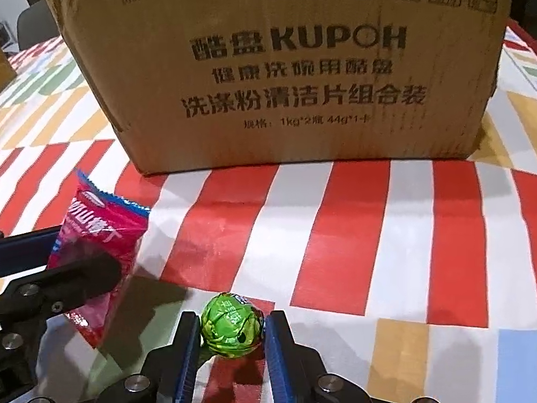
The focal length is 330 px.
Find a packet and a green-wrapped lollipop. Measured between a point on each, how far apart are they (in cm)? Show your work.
Packet: at (106, 222), depth ≈ 13.7 cm
Green-wrapped lollipop: at (231, 323), depth ≈ 11.4 cm
Difference across the image ≈ 6.6 cm
Depth difference = 13.7 - 11.4 = 2.3 cm
Total distance = sqrt(difference across the image^2 + depth difference^2) = sqrt(6.6^2 + 2.3^2) = 7.0 cm
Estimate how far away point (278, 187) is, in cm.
19.8
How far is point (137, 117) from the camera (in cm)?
18.1
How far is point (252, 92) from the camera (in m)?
0.161
